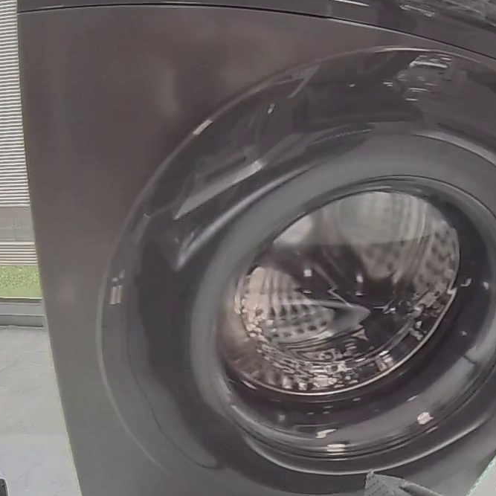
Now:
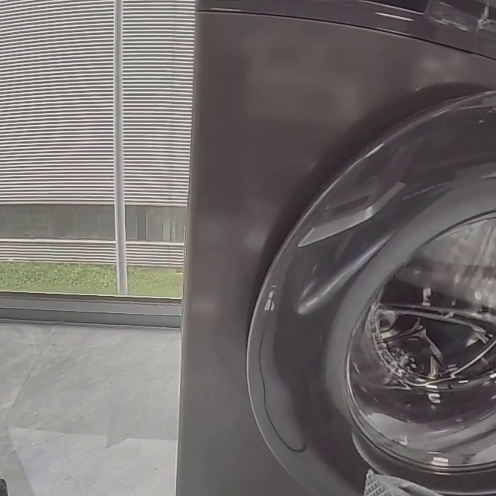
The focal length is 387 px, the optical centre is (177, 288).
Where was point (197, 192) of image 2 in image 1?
[37, 183]
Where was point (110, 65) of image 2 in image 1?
hidden
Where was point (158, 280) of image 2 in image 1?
hidden
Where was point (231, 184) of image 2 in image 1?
[75, 180]
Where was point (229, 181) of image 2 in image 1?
[72, 177]
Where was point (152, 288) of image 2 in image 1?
hidden
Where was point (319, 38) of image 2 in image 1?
[150, 20]
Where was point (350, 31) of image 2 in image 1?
[185, 8]
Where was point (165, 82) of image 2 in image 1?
hidden
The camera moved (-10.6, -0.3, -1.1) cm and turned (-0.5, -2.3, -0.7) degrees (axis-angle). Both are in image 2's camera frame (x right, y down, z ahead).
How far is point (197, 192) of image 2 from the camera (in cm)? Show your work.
Same point in image 1: (37, 183)
Lens distortion: too large to triangulate
Depth ≈ 29.9 cm
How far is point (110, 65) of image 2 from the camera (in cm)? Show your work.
Same point in image 1: hidden, so can't triangulate
Depth ≈ 89.5 cm
